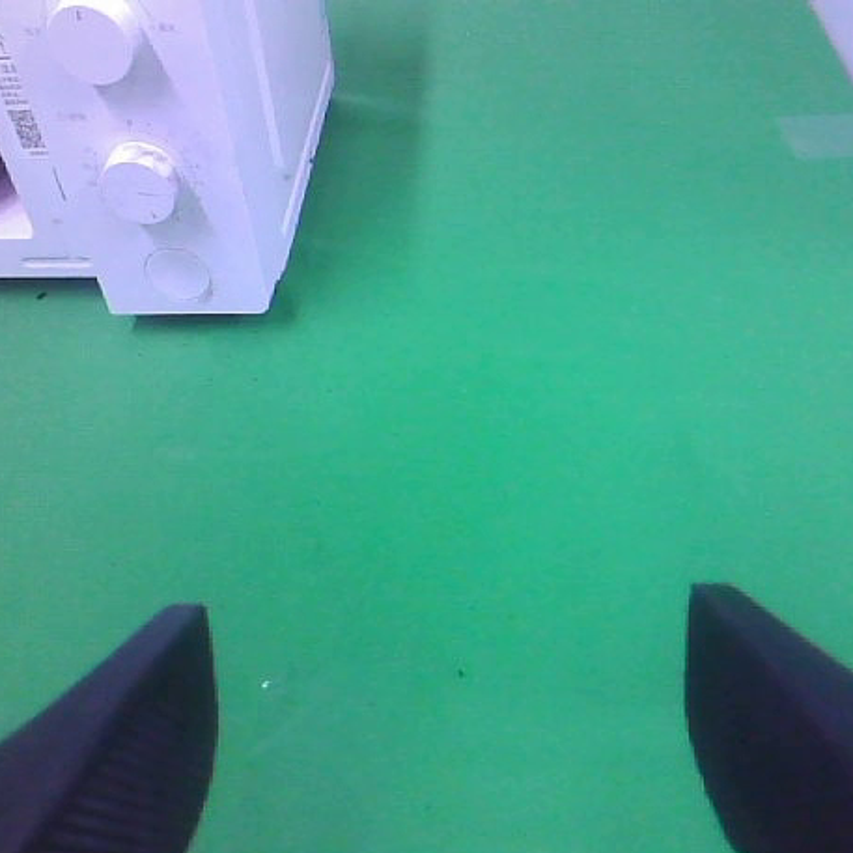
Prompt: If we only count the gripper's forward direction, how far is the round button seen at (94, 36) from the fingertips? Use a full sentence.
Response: The approach depth from the fingertips to the round button seen at (94, 36) is about 13.0 inches.

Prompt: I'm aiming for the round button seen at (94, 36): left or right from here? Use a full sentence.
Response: To bring the tool in line with the round button seen at (94, 36), nudge it left.

